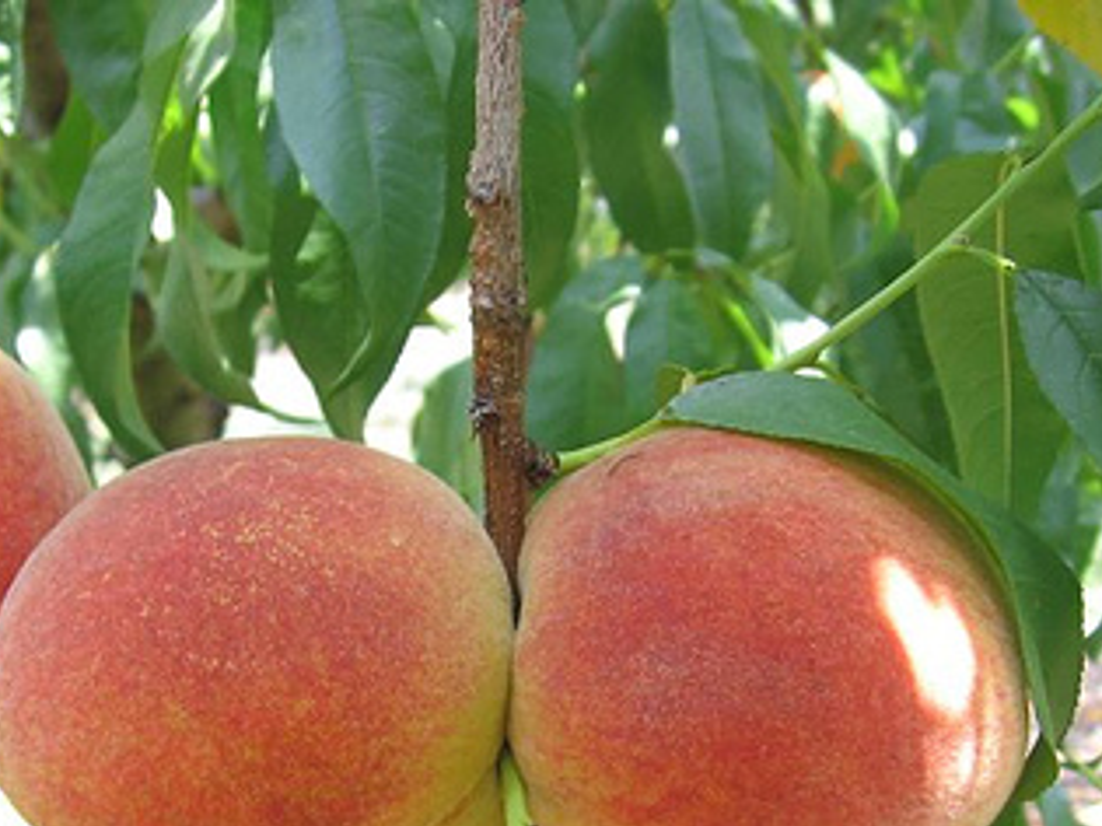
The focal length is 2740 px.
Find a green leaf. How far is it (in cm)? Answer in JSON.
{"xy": [883, 442], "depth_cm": 39.2}
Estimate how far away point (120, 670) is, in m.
0.389
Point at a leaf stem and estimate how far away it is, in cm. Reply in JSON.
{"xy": [984, 208], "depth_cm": 44.0}
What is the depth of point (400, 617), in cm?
39.2
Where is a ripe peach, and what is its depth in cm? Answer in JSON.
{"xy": [257, 698], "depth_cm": 38.4}
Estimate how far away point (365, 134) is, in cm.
44.1
